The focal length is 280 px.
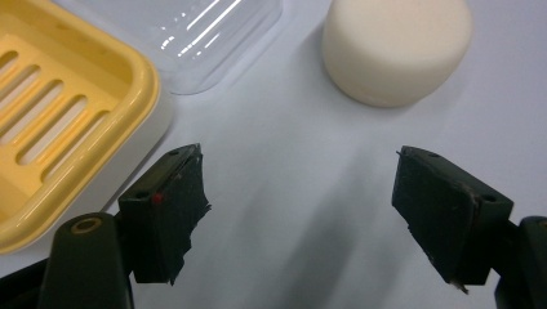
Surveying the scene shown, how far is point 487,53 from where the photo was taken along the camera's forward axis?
157mm

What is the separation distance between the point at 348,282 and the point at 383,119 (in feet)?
0.27

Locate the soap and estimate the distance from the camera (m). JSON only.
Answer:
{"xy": [397, 49], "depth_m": 0.115}

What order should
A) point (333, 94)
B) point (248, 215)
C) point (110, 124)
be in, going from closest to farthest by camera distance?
point (110, 124) → point (248, 215) → point (333, 94)

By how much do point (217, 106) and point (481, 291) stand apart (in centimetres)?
14.2

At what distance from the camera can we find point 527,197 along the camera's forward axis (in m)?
0.13

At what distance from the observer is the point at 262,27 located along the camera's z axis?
167 millimetres

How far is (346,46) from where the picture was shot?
0.398ft

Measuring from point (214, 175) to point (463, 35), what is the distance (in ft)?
0.41

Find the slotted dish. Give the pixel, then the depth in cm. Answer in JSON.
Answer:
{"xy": [65, 116], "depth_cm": 14.0}

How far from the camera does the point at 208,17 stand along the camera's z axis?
171 millimetres

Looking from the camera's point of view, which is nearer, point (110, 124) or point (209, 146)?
point (110, 124)

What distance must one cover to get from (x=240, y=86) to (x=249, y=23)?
0.146 ft

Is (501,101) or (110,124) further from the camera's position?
(501,101)

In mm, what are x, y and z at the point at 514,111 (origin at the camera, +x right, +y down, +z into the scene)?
(125, -23, 144)

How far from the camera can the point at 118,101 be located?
139mm

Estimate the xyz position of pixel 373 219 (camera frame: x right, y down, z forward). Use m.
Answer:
(0.045, 0.029, 0.127)

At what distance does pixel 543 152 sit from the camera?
0.445 feet

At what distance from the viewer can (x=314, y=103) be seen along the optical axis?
0.15 m
